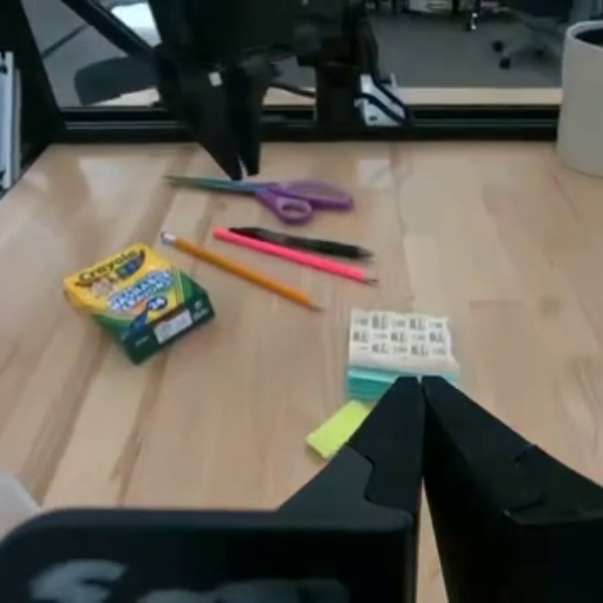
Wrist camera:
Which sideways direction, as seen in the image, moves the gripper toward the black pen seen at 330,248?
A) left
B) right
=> A)
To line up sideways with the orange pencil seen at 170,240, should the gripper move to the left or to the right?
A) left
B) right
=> A)
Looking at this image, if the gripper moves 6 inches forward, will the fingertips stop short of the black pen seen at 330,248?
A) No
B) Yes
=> B)
